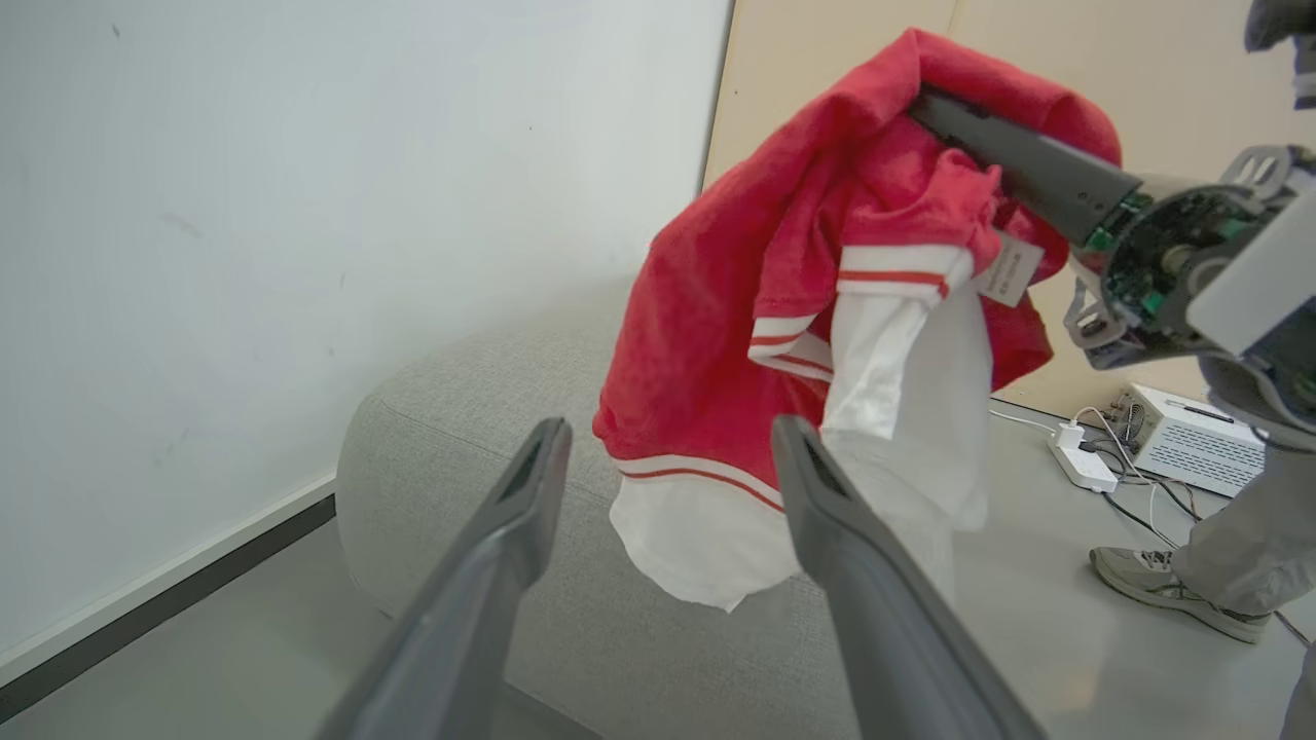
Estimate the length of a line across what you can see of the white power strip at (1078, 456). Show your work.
Real size ~ 17.5 cm
Endpoints: (1058, 427), (1101, 491)
Apparent size = sqrt((1101 - 1058)**2 + (491 - 427)**2) = 77 px
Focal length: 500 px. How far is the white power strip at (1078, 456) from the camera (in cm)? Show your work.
Depth = focal length * real size / apparent size = 500 * 17.5 / 77 = 113.6 cm
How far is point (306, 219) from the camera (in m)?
0.560
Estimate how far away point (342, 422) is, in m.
0.690
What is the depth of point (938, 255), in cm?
15.2
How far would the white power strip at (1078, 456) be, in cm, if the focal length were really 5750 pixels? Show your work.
Depth = focal length * real size / apparent size = 5750 * 17.5 / 77 = 1306.8 cm
